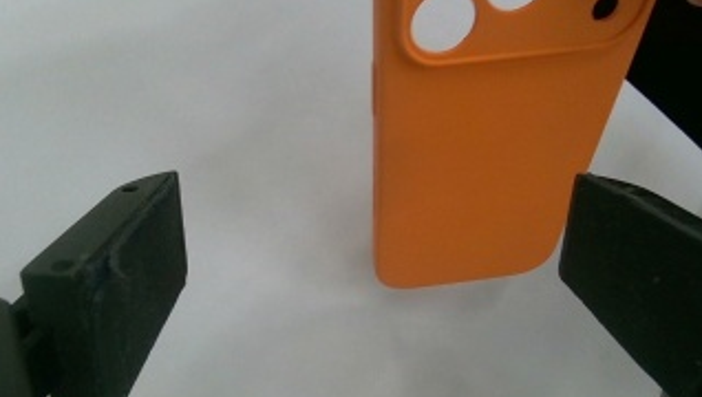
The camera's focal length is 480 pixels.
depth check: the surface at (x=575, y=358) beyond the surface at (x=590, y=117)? yes
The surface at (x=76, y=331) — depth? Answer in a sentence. The surface at (x=76, y=331) sits 6.3cm from the camera.
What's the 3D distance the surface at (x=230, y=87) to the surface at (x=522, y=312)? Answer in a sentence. A string stretched from the surface at (x=230, y=87) to the surface at (x=522, y=312) would measure 19.5cm.
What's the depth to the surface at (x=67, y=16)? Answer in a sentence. Along the camera's viewing axis, the surface at (x=67, y=16) is 22.3cm out.
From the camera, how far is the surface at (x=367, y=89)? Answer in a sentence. The z-distance from the camera to the surface at (x=367, y=89) is 28.9cm.
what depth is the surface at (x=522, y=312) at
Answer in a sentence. In camera coordinates, the surface at (x=522, y=312) has a depth of 26.2cm.
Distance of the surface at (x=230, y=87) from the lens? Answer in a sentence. The camera sees the surface at (x=230, y=87) at a depth of 24.7cm.
